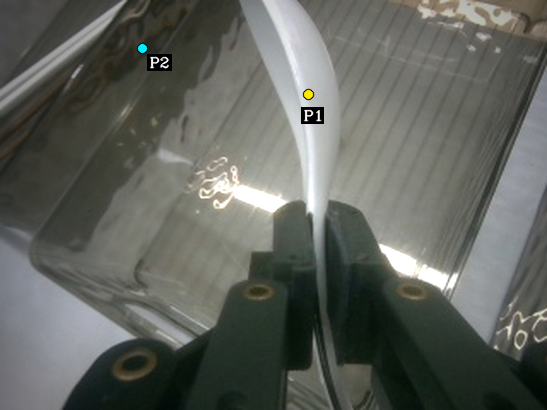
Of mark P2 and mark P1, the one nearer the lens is mark P1.
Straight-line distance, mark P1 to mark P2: one hundred fifty millimetres.
